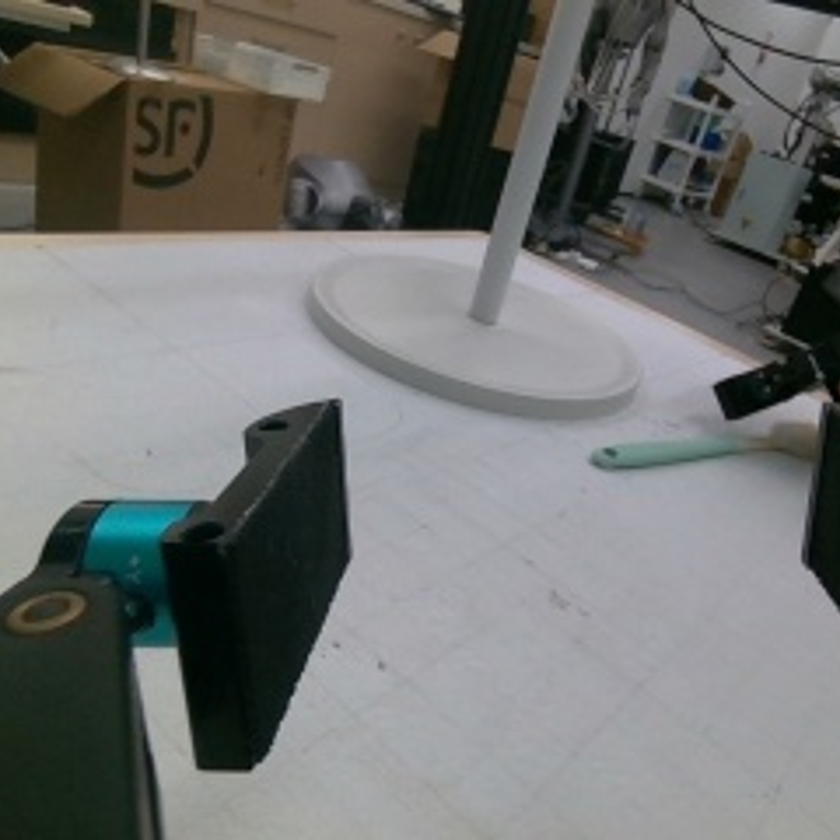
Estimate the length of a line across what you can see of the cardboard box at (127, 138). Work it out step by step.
Real span ≈ 55.4 cm
Edges: (40, 138), (288, 138)
Span in pixels = 288 - 40 = 248 px
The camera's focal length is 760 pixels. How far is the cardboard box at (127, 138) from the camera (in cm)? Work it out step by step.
Distance = focal length × real span / span in pixels = 760 × 55.4 / 248 = 169.8 cm
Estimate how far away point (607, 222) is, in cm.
370.1
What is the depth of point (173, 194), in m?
1.721
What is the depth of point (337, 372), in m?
0.376
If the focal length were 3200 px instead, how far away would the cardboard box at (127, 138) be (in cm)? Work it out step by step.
Distance = focal length × real span / span in pixels = 3200 × 55.4 / 248 = 714.8 cm
